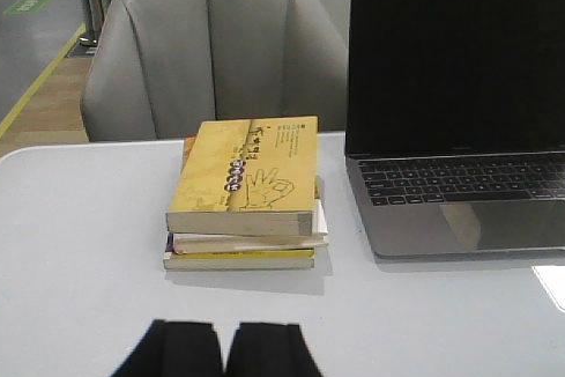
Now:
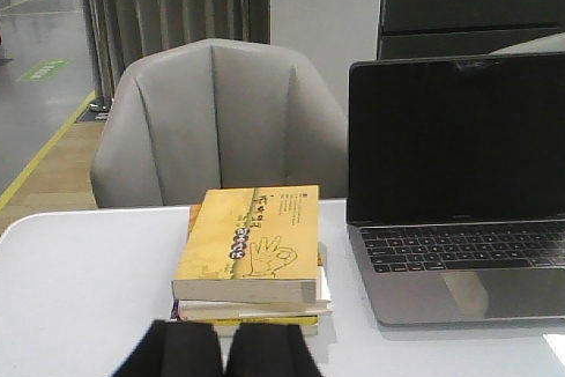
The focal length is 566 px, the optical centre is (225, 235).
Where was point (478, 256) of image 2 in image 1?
[478, 188]
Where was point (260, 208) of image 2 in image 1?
[256, 140]
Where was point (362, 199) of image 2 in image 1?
[361, 131]
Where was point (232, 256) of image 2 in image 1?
[228, 188]
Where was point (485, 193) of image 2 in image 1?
[488, 124]
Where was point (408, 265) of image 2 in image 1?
[406, 198]
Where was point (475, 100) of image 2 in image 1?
[482, 23]
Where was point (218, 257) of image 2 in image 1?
[214, 189]
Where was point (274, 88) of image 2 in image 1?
[271, 14]
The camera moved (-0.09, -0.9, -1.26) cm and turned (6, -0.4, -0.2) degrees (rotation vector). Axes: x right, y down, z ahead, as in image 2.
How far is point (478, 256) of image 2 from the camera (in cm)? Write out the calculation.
Same point in image 1: (478, 188)
Lens distortion: small
With the camera's turn undone = (478, 188) rotated by (-6, 0.4, 0.2) degrees = (482, 248)
Disparity in y = 248 - 256 = -8 px, too small to triangulate
Estimated depth ~ 66.8 cm
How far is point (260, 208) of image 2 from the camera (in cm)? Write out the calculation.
Same point in image 1: (256, 140)
Lens distortion: small
With the camera's turn undone = (256, 140) rotated by (-6, 0.4, 0.2) degrees = (260, 200)
Disparity in y = 200 - 208 = -8 px, too small to triangulate
Estimated depth ~ 68.2 cm
